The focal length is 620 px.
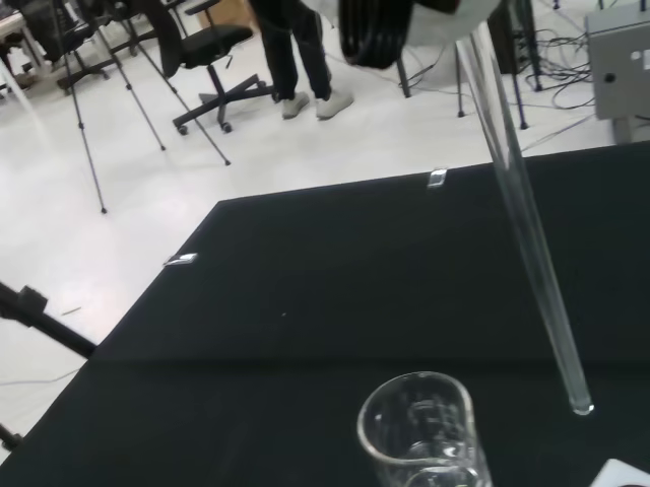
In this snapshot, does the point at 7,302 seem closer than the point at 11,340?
Yes

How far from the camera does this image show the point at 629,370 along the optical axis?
1.517 feet

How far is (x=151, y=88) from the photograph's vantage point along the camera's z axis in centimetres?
503.7

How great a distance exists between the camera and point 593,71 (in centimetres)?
204.4

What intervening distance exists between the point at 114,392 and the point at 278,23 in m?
2.72

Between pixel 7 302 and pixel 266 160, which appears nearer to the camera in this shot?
pixel 7 302

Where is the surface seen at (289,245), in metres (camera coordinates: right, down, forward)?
(-0.048, 0.001, 0.775)

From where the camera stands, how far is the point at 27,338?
8.068 ft

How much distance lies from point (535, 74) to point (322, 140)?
39.89 inches

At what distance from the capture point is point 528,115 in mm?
2547

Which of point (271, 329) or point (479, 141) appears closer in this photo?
point (271, 329)

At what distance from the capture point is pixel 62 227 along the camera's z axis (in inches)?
126.76

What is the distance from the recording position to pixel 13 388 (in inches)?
86.70

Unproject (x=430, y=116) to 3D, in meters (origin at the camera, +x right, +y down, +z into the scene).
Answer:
(0.471, -0.594, 2.869)

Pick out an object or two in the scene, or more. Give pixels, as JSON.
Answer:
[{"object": "beaker", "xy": [421, 437]}, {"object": "rod", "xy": [523, 224]}]

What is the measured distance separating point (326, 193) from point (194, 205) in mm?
2144

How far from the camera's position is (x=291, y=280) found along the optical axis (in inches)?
27.82

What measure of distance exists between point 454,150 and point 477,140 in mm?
103
